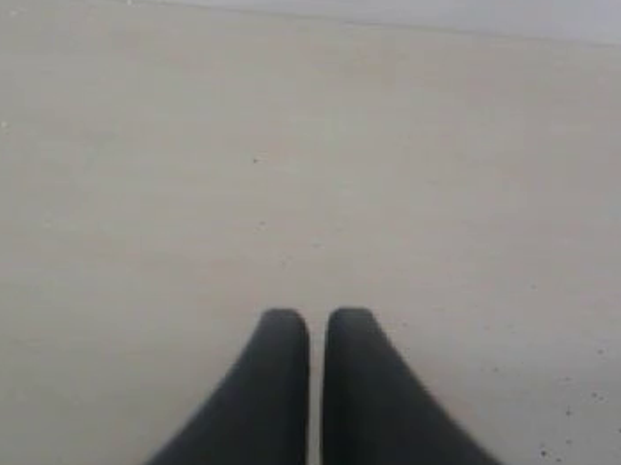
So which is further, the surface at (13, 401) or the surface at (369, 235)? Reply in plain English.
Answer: Comparing how far the surface at (13, 401) and the surface at (369, 235) are from the camera, the farther is the surface at (369, 235).
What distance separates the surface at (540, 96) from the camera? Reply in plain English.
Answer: The depth of the surface at (540, 96) is 610 millimeters.
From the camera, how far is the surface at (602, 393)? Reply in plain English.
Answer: In camera coordinates, the surface at (602, 393) has a depth of 381 millimeters.
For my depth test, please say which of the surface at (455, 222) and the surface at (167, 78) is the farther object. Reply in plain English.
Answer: Measured from the camera, the farther of the surface at (455, 222) and the surface at (167, 78) is the surface at (167, 78).
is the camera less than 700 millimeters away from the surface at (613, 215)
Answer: yes
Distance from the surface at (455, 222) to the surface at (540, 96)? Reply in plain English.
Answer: Straight-line distance, the surface at (540, 96) to the surface at (455, 222): 185 millimeters.
